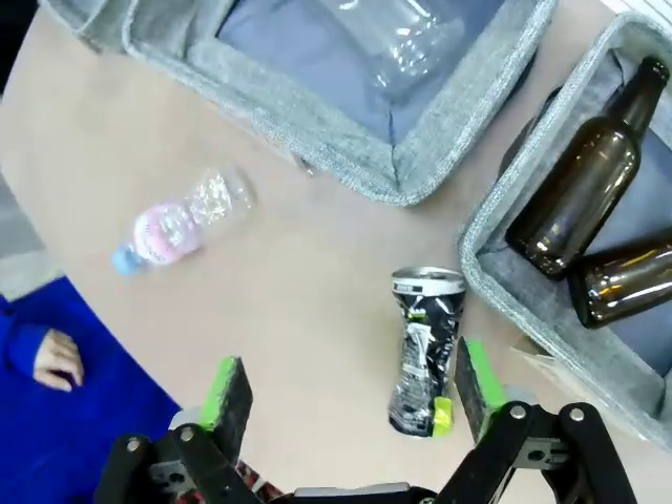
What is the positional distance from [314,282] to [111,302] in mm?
274

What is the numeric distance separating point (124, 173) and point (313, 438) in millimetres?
352

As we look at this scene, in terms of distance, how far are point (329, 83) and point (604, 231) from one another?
0.254 meters

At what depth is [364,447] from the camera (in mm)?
341

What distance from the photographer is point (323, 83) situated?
0.294 meters

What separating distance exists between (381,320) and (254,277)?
122mm

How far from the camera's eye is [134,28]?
0.250 metres

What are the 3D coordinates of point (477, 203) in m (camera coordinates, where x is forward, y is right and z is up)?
(0.280, 0.109, 0.042)

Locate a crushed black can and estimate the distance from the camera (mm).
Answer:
(424, 354), 265 mm

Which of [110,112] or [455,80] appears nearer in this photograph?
[455,80]

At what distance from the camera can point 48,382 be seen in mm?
462

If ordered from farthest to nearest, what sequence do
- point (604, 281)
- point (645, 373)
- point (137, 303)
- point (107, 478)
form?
point (137, 303) > point (645, 373) > point (604, 281) > point (107, 478)

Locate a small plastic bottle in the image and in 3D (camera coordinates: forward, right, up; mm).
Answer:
(182, 217), at (319, -137, 35)

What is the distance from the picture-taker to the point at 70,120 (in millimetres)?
397

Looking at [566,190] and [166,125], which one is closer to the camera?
[566,190]

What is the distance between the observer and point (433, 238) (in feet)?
0.964

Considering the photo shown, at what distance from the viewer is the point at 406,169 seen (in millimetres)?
262

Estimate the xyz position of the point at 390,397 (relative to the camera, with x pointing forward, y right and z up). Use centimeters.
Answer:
(32.5, 4.8, -12.6)

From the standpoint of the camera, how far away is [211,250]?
355 mm
